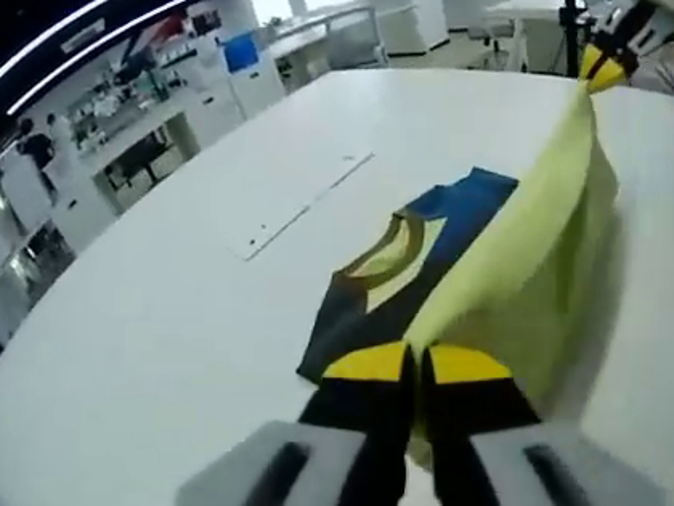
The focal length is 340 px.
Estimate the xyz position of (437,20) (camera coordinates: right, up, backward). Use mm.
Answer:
(1252, 3193, -3708)

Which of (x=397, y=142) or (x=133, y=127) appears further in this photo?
(x=133, y=127)

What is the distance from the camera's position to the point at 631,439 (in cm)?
15.7

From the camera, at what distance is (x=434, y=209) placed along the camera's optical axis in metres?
0.42

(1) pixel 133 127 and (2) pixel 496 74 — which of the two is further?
(1) pixel 133 127

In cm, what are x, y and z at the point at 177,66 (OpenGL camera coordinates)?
(-297.5, 299.5, -477.9)

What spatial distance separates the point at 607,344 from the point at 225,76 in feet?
8.79

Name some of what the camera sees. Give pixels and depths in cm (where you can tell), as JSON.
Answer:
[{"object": "pale yellow garment", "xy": [527, 249]}, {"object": "white table", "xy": [159, 309], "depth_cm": 48.7}]

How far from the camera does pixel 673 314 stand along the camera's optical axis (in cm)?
19.6

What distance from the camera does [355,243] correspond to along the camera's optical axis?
0.44 meters

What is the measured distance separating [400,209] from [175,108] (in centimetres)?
232.7

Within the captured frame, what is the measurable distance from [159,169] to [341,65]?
2315 millimetres

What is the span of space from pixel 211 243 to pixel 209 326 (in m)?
0.19

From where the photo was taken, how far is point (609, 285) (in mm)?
253

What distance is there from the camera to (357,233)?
1.479 ft

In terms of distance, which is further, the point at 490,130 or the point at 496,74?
the point at 496,74

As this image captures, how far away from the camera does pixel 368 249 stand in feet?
1.36

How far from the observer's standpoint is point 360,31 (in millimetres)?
2384
